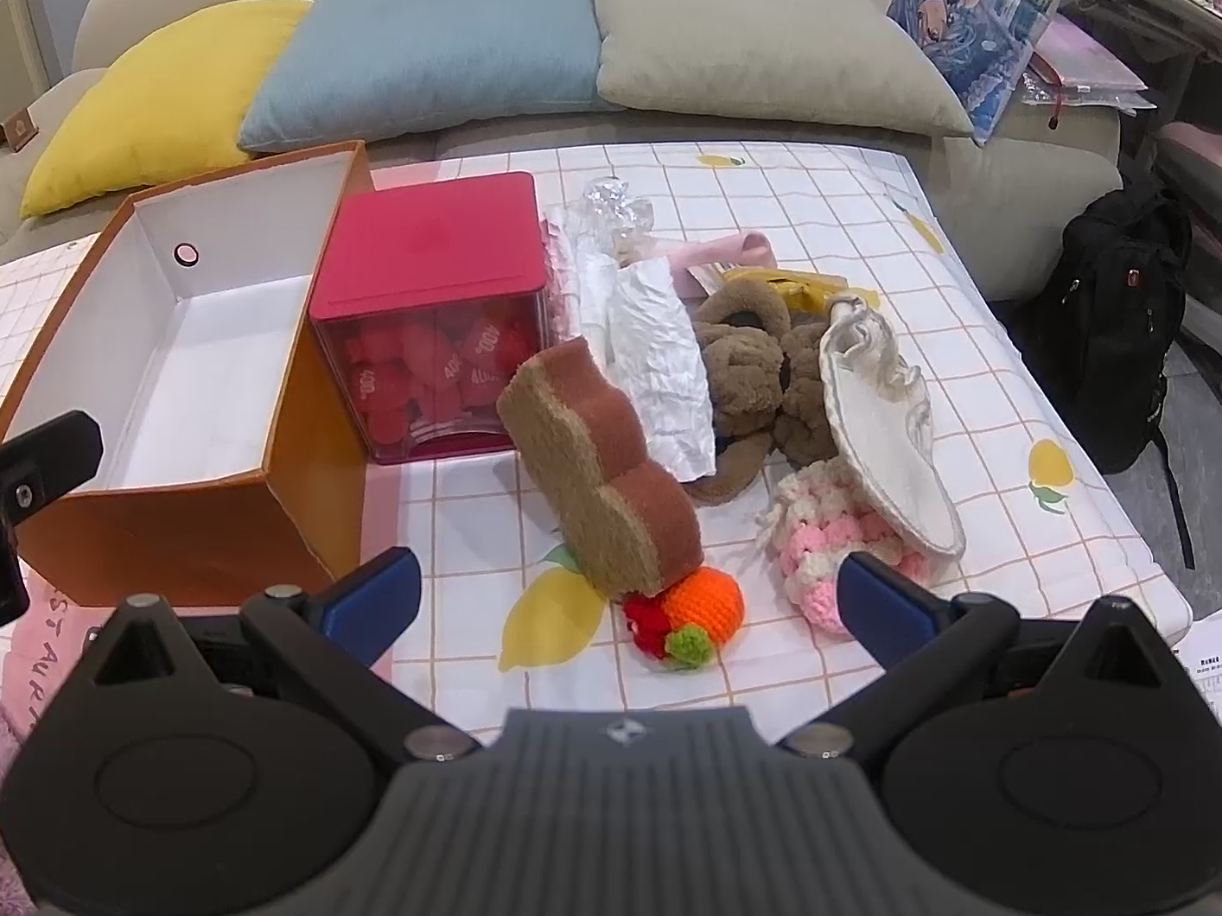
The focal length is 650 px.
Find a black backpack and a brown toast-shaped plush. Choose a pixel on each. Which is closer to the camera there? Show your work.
Black backpack: at (1126, 330), depth ≈ 72.7 cm
Brown toast-shaped plush: at (599, 460), depth ≈ 27.5 cm
Compare the depths: 27.5 < 72.7
Closer to the camera: brown toast-shaped plush
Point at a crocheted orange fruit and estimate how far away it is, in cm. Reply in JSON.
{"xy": [703, 602], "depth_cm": 28.2}
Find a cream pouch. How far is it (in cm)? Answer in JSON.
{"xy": [884, 434], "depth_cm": 31.5}
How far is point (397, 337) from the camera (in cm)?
31.1
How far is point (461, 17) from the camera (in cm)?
65.0
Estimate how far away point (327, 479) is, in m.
0.299
